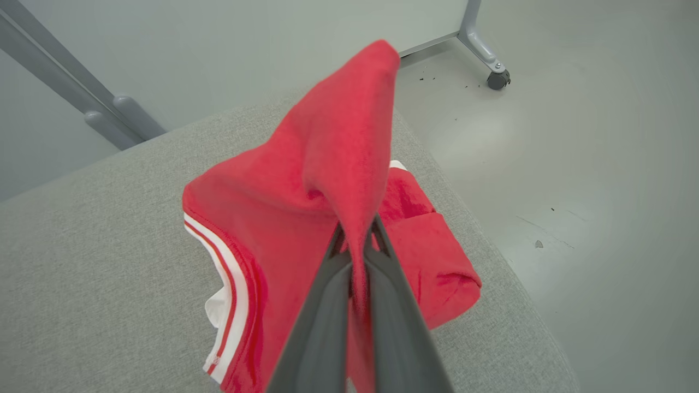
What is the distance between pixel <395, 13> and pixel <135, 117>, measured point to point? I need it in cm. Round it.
65 centimeters.
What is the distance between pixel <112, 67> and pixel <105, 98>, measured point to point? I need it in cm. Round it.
7 centimeters.
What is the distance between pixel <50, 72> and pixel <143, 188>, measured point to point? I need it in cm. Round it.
36 centimeters.
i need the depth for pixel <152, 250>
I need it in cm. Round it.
26 centimeters.
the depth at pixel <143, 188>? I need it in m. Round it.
0.29 meters.
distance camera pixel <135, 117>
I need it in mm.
549 millimeters.
